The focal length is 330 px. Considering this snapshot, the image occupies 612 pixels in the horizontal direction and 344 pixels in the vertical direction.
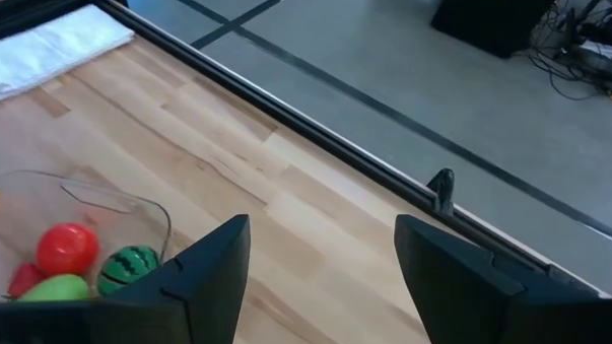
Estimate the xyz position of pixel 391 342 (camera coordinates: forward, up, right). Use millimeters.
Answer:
(362, -187, 93)

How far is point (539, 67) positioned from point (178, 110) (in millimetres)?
2726

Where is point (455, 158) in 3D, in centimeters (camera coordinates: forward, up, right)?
(174.1, 6.9, 78.0)

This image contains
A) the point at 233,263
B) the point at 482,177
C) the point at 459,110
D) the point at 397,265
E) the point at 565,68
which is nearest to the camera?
the point at 233,263

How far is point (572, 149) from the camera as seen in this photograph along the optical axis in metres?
1.933

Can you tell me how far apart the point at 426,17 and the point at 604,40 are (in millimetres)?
1234

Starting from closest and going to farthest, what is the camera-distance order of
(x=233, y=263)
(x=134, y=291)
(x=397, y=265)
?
(x=134, y=291) < (x=233, y=263) < (x=397, y=265)

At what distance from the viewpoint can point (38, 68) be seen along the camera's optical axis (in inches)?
19.38

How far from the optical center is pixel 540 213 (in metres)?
1.621

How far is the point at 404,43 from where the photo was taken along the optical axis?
2.294 metres

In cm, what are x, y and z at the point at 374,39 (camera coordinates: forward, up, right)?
(226.4, 91.0, 46.4)

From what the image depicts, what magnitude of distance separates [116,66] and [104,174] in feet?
0.701

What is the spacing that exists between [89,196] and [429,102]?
75.42 inches

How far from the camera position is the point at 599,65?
2.380 m

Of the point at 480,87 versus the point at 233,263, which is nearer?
the point at 233,263

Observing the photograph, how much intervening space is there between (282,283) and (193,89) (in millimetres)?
338

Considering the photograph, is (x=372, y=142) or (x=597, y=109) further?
(x=597, y=109)

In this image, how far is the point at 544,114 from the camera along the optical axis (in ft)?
6.826

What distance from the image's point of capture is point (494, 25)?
2243mm

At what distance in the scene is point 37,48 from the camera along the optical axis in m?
0.517

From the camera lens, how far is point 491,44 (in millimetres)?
2337

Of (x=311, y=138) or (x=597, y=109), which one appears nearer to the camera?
(x=311, y=138)

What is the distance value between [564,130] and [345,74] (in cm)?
137.9
